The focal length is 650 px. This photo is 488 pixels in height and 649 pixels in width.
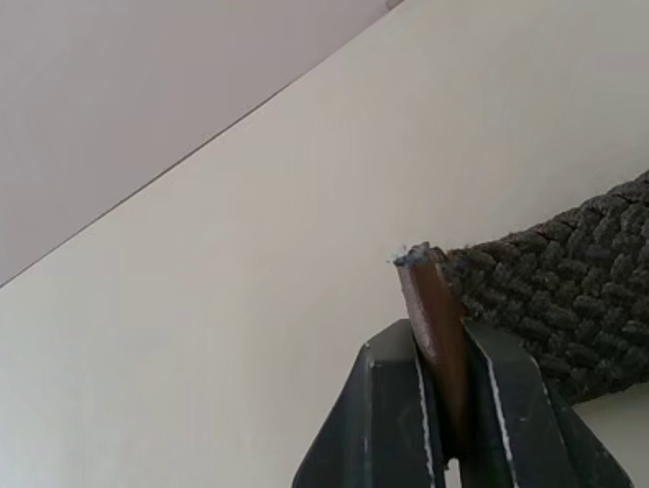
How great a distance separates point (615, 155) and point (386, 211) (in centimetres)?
4.6

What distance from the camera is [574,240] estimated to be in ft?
0.361

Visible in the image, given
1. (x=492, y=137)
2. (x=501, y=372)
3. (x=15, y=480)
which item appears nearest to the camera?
(x=501, y=372)

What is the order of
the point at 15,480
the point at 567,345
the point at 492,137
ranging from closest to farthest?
the point at 567,345 < the point at 492,137 < the point at 15,480

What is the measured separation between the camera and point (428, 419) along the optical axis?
66 mm

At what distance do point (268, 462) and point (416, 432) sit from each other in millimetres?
67

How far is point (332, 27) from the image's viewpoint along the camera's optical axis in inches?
6.72

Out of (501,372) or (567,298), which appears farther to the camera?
(567,298)

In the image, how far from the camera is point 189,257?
0.530 ft

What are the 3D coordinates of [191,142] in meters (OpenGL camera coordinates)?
(-0.035, 0.027, -0.181)

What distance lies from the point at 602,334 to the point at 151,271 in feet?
0.361

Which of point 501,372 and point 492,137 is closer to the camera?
point 501,372

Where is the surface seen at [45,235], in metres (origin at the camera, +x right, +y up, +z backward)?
(-0.082, 0.002, -0.200)

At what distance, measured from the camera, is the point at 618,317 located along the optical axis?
103mm

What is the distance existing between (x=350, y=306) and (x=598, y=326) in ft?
0.156

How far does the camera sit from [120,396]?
15.4 cm

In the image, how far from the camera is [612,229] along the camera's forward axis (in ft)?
0.353

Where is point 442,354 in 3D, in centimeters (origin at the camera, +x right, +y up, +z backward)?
(1.5, -1.4, -8.0)

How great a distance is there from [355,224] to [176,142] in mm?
70

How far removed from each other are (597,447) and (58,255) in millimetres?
165

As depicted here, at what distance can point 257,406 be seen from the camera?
131 millimetres

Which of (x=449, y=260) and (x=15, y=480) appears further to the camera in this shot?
(x=15, y=480)

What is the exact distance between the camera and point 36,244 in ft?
0.657
